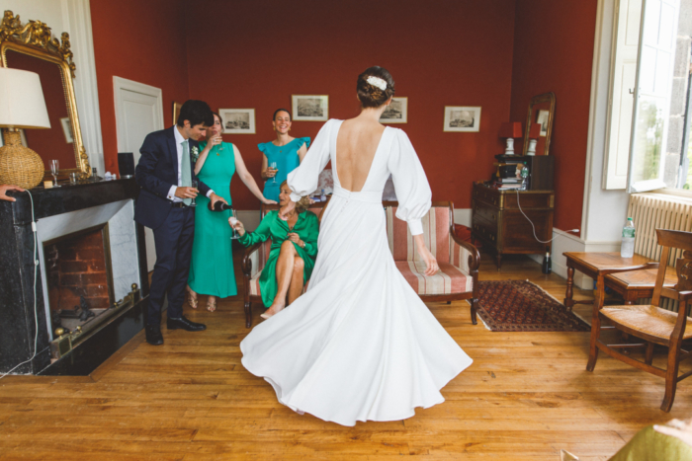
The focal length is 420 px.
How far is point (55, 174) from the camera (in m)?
3.242
